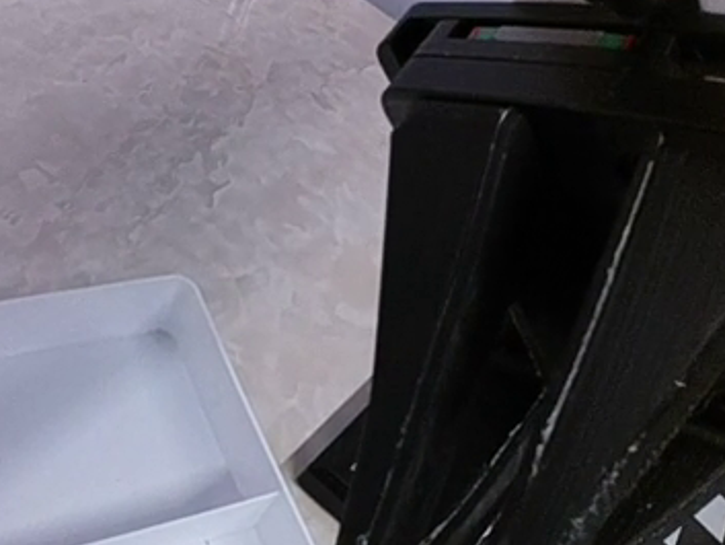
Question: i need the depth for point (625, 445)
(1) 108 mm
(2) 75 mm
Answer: (2)

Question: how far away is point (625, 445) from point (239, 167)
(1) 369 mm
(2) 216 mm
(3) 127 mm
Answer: (1)

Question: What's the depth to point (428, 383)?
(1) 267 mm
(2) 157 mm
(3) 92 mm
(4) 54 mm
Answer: (3)

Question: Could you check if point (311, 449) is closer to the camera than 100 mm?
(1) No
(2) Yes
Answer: (1)

